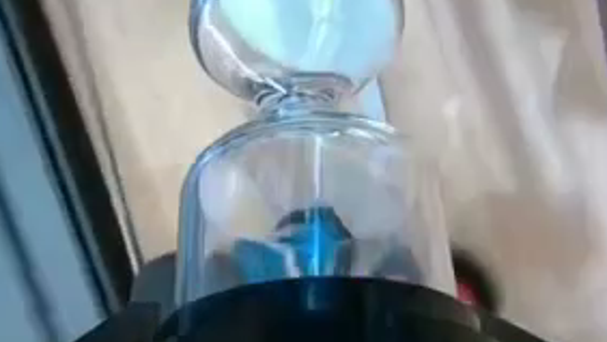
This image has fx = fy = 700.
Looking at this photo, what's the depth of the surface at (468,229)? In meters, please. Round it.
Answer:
about 0.28 meters
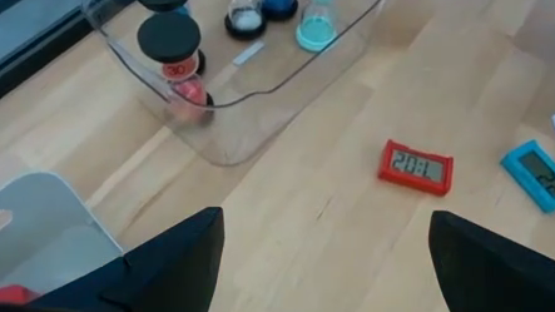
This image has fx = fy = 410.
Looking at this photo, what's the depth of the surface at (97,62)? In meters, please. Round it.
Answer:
about 0.42 meters
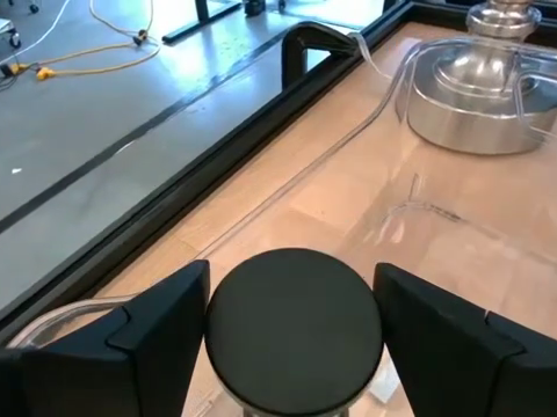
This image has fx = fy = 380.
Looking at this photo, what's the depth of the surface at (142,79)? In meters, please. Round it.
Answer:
about 2.17 meters
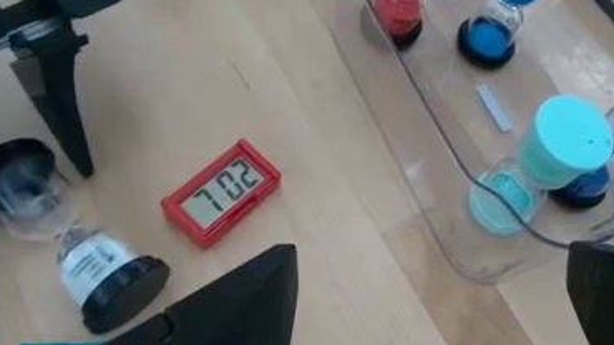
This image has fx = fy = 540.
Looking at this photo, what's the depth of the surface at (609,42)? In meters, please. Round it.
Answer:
about 0.42 meters
